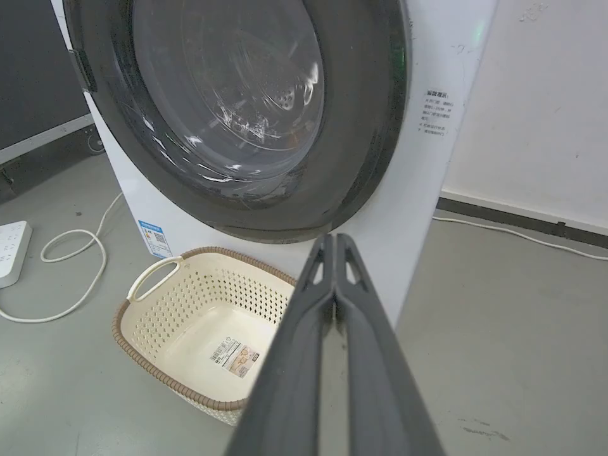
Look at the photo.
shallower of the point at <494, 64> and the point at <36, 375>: The point at <36, 375>
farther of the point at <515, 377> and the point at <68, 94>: The point at <68, 94>
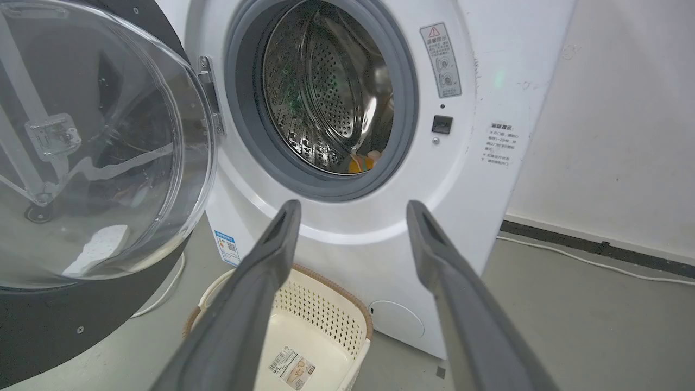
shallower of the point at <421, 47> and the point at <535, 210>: The point at <421, 47>
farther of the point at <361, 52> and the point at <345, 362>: The point at <361, 52>
